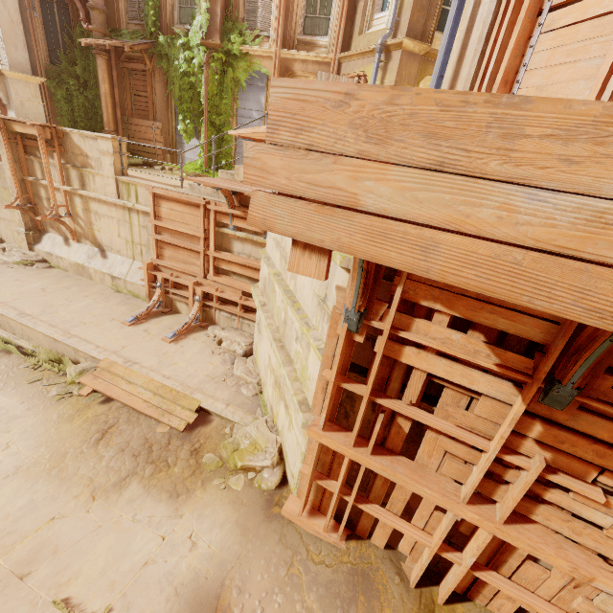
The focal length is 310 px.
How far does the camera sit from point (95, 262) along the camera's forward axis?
1034cm

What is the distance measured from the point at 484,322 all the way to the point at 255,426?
4.58 metres

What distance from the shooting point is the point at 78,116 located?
13.6 metres

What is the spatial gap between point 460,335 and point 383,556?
10.9ft

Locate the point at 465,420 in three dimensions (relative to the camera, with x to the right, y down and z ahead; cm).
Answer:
(146, 104, 281)

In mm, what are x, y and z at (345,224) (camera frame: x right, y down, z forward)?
(160, -338, 1264)

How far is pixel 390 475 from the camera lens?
3.23m

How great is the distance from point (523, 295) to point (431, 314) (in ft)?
6.31

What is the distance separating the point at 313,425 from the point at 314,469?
2.77 feet

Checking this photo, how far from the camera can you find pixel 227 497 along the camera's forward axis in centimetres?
482

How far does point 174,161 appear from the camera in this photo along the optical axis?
14.1 m

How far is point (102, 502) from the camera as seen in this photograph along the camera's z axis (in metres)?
4.66

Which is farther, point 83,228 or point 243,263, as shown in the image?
point 83,228

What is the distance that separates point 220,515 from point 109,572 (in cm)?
141

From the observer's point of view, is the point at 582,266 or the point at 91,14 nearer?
the point at 582,266

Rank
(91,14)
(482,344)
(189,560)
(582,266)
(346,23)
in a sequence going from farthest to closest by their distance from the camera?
(91,14) > (346,23) > (189,560) > (482,344) > (582,266)

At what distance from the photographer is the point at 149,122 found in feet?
44.5

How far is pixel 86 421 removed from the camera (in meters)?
6.09

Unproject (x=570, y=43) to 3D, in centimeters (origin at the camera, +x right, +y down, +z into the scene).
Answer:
(271, -270, 315)

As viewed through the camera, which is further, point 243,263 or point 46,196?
point 46,196

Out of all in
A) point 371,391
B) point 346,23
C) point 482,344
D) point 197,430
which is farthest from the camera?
point 346,23

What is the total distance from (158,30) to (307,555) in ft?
56.9

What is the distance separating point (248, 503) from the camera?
470 centimetres
